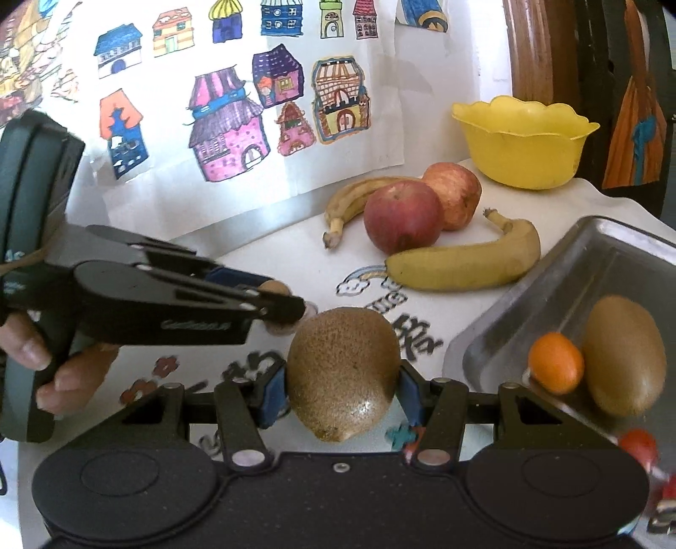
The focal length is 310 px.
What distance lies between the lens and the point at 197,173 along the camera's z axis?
0.863ft

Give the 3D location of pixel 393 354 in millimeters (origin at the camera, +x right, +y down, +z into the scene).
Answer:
(21, 25, 122)

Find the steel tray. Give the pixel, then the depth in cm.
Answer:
(592, 262), 22.0 cm

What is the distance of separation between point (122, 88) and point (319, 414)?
11.73 inches

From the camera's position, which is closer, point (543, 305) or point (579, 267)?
point (543, 305)

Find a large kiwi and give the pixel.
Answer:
(343, 372)

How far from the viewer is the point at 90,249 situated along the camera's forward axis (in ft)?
0.422

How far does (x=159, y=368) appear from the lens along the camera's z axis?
196 millimetres

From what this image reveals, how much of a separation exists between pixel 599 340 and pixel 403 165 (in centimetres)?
36.3

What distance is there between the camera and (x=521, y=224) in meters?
0.235

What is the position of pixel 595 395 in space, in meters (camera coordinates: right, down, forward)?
(0.126, 0.051, 0.112)

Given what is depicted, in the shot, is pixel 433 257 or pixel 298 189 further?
pixel 298 189

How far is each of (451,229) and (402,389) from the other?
8.37 inches

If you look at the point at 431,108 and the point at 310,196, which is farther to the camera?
the point at 431,108

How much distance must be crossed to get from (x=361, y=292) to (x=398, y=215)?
6.5 cm

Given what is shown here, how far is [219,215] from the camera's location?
289mm

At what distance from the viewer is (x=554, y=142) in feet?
0.894

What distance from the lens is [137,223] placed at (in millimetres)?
244

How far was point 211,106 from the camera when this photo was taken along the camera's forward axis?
24.3 cm
